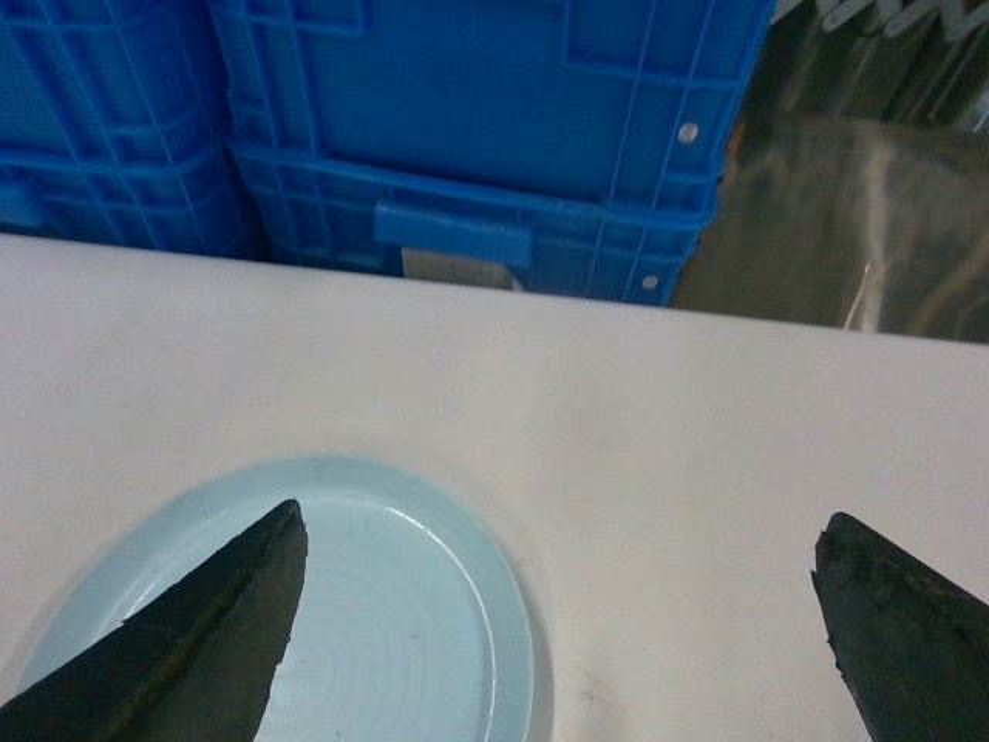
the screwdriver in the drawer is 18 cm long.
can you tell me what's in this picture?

a pale blue plate sits on a white surface between two dark gripper fingers, with blue plastic crates behind it.

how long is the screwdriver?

18 cm

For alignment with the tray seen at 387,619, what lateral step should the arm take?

5.8 centimeters left.

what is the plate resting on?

the plate is on a white tabletop.

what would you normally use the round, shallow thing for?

it's normally used for serving or holding food.

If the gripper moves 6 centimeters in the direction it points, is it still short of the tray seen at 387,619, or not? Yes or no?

Yes.

